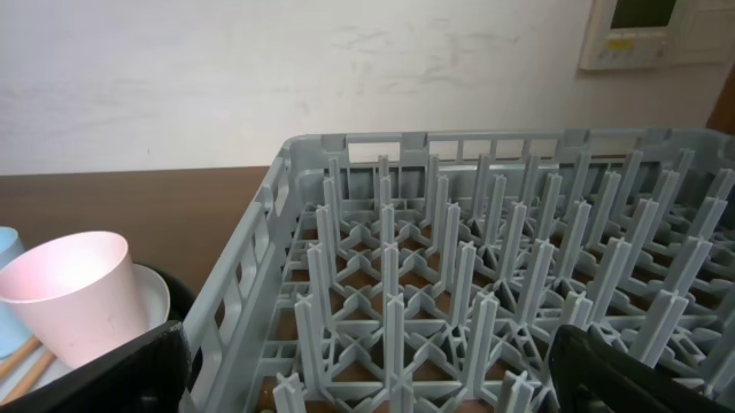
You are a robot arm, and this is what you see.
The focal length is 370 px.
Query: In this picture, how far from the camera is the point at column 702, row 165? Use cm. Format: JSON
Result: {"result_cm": 42.8}
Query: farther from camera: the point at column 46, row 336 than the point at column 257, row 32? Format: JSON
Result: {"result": false}
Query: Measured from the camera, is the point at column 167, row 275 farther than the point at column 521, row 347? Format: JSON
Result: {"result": true}
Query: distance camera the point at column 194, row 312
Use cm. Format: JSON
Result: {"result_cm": 19.9}
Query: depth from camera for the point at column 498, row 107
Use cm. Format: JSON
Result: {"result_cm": 59.2}
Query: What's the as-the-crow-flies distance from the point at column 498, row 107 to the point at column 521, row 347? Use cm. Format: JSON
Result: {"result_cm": 42.3}
